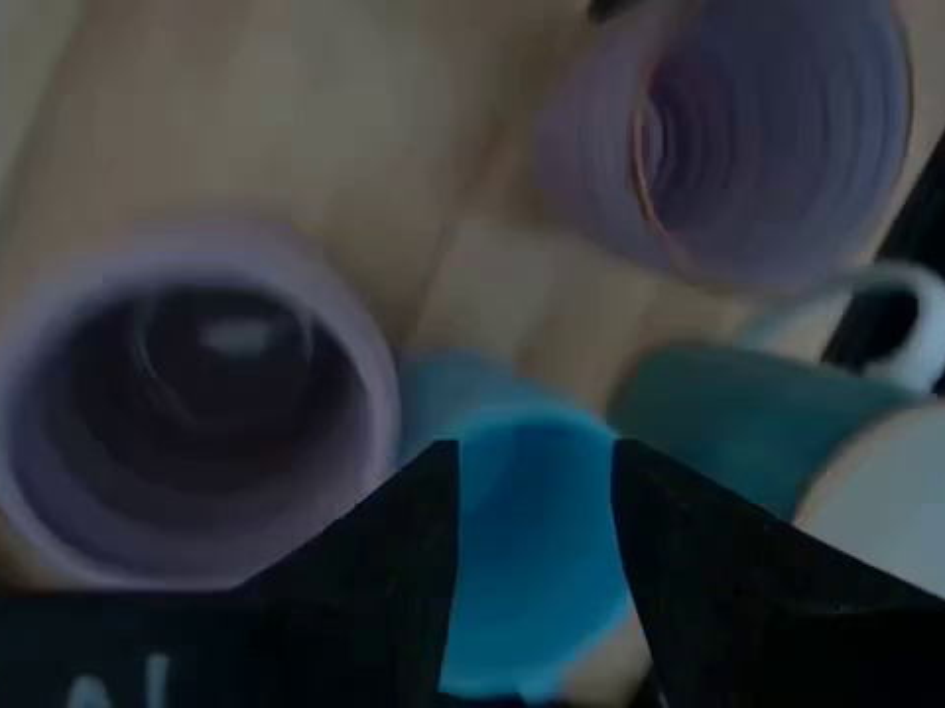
Picture this frame reflected across its vertical center line. On which side of the handle at (x=910, y=366), left or right, does the blue mug at (x=540, y=587) land?
right

Which way in the image should the blue mug at (x=540, y=587) be dragged so it ends up nearer the purple mug at (x=189, y=412), right or left?
left

After turning this image a quarter turn clockwise, is the handle at (x=910, y=366) above or below the purple mug at (x=189, y=412)?
below

